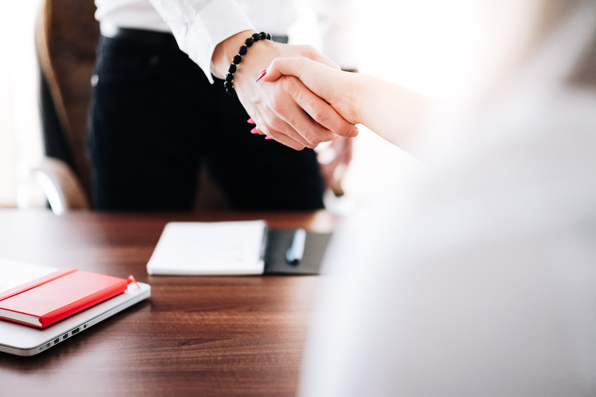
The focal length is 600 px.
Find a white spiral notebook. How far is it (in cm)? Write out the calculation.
Location: (210, 248)
Opposite edges: (152, 255), (265, 243)
Size in pixels = √((265 − 152)² + (255 − 243)²) = 114 px
Actual size ≈ 14.6 cm
Depth = focal length × actual size ÷ size in pixels = 600 × 14.6 ÷ 114 = 76.8 cm
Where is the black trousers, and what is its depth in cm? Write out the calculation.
Location: (183, 136)
Opposite edges: (95, 91), (320, 207)
Size in pixels = √((320 − 95)² + (207 − 91)²) = 253 px
Actual size ≈ 40.2 cm
Depth = focal length × actual size ÷ size in pixels = 600 × 40.2 ÷ 253 = 95.3 cm
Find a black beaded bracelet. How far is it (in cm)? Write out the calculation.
Location: (239, 59)
Opposite edges: (225, 91), (261, 31)
Size in pixels = √((261 − 225)² + (91 − 31)²) = 70 px
Actual size ≈ 8.6 cm
Depth = focal length × actual size ÷ size in pixels = 600 × 8.6 ÷ 70 = 73.7 cm
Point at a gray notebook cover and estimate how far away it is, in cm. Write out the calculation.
Location: (282, 247)
Opposite edges: (265, 255), (325, 249)
Size in pixels = √((325 − 265)² + (255 − 249)²) = 60 px
Actual size ≈ 7.7 cm
Depth = focal length × actual size ÷ size in pixels = 600 × 7.7 ÷ 60 = 77.0 cm
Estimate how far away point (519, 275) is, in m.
0.442
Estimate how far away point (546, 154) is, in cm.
43.9
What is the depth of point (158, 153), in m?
0.949
